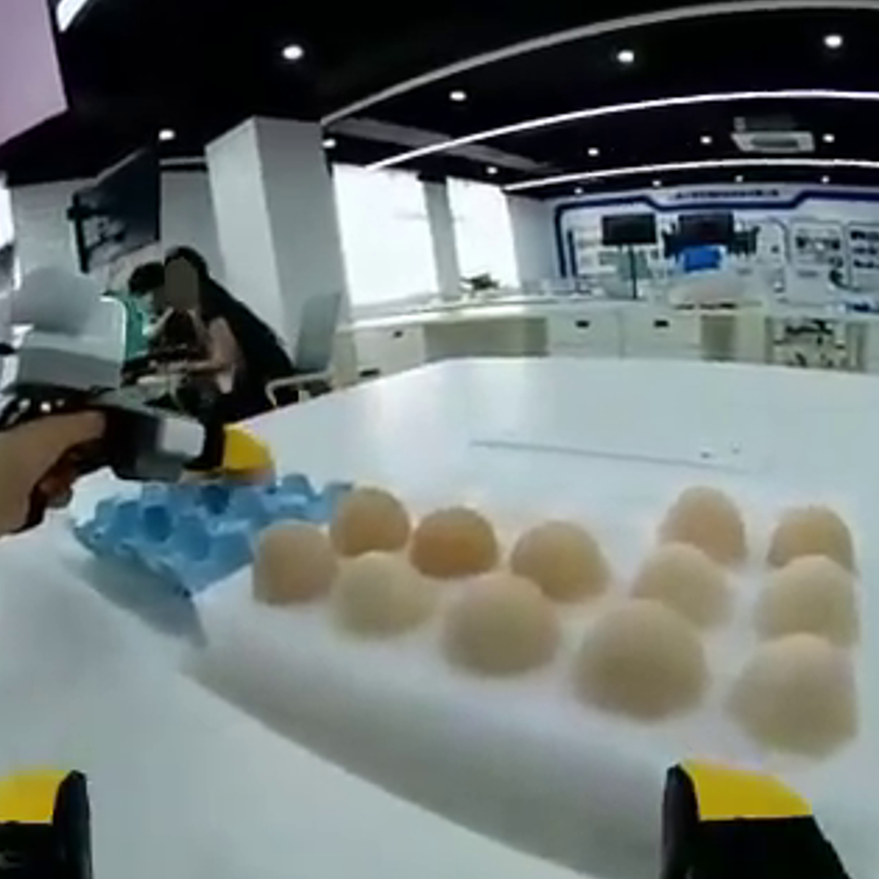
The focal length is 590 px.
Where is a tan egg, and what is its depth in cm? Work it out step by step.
Pixel: (498, 632)
Endpoints: (442, 625), (559, 625)
Size in the image = 559 - 442 = 117 px
True size: about 4.1 cm
Distance = focal length * true size / size in the image = 590 * 4.1 / 117 = 20.7 cm
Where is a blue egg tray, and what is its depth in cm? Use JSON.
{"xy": [182, 534], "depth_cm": 36.8}
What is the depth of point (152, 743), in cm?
22.3
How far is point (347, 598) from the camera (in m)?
0.233
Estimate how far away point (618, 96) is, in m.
4.066
